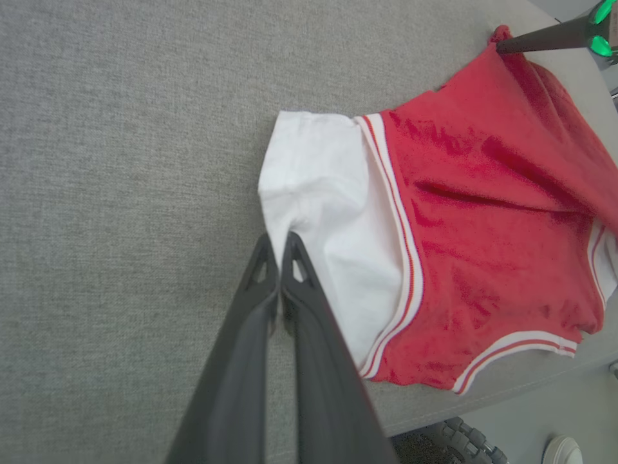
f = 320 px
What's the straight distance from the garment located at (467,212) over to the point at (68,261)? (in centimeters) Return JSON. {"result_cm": 25.0}
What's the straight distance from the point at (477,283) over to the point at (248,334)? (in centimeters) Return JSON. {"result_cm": 20.5}
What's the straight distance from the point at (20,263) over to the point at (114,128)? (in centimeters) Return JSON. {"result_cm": 6.9}
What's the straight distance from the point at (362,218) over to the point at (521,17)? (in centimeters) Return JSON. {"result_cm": 40.2}
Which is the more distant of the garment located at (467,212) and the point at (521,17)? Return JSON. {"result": "point at (521,17)"}
